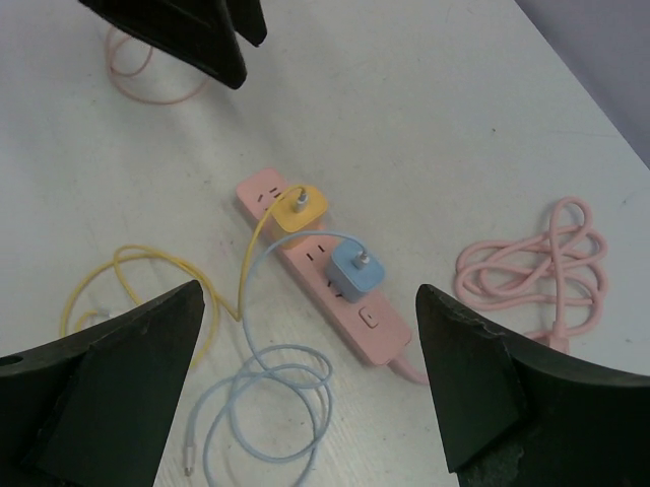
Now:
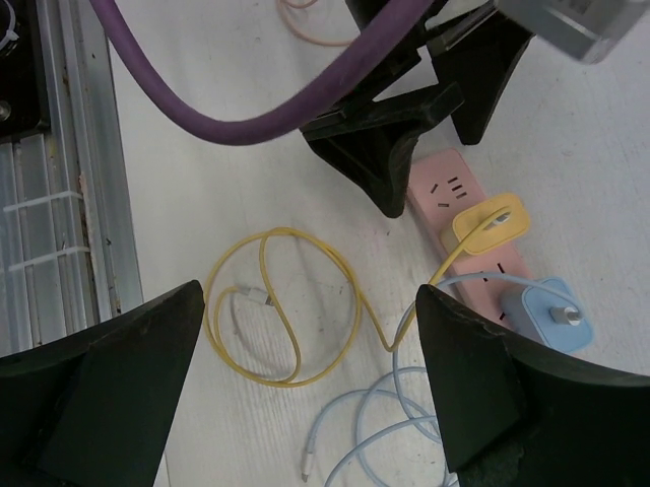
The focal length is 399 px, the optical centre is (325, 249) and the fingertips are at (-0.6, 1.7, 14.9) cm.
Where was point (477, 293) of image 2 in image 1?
[307, 270]
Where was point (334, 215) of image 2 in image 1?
[183, 235]
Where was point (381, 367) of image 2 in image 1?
[243, 354]
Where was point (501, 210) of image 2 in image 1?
[299, 190]
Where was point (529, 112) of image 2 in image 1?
[325, 140]
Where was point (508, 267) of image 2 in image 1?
[326, 246]
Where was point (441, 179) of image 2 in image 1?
[264, 190]
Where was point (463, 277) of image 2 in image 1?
[293, 259]
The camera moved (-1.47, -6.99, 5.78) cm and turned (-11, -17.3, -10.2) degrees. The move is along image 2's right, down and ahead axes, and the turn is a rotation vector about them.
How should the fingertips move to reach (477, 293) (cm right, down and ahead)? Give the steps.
Same point in image 1: (307, 270)
Lens distortion: small
With the camera's turn undone = (307, 270) rotated by (11, 17.3, 10.2) degrees = (433, 200)
Shift in y = 200 - 293 = -93 px
Pixels from centre = 200 - 249 = -49 px
Depth = (focal length * move down - pixels from centre * move ahead) / shift = (399 * (-6.99) - (-49) * 5.78) / (-93) = (-2789.01 - (-283.22)) / (-93) = -2505.79 / (-93) = 26.9 cm
Right of the camera = (x - centre x) * depth / focal length = (477 - 325) * 26.9 / 399 = 10.2 cm
Down from the camera = (y - centre y) * depth / focal length = (293 - 249) * 26.9 / 399 = 3.0 cm
Offset = (right, down, depth) - fingertips = (10.2, 3.0, 26.9) - (-0.6, 1.7, 14.9) = (10.8, 1.3, 12.0) cm
Between the fingers? no
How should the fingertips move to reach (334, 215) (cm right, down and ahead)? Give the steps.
Same point in image 1: (183, 235)
Lens distortion: small
With the camera's turn undone = (183, 235) rotated by (11, 17.3, 10.2) degrees = (318, 146)
Shift in y = 146 - 215 = -69 px
Pixels from centre = 146 - 249 = -103 px
Depth = (focal length * move down - pixels from centre * move ahead) / shift = (399 * (-6.99) - (-103) * 5.78) / (-69) = (-2789.01 - (-595.34)) / (-69) = -2193.67 / (-69) = 31.8 cm
Right of the camera = (x - centre x) * depth / focal length = (334 - 325) * 31.8 / 399 = 0.7 cm
Down from the camera = (y - centre y) * depth / focal length = (215 - 249) * 31.8 / 399 = -2.7 cm
Offset = (right, down, depth) - fingertips = (0.7, -2.7, 31.8) - (-0.6, 1.7, 14.9) = (1.3, -4.4, 16.9) cm
Between the fingers? no
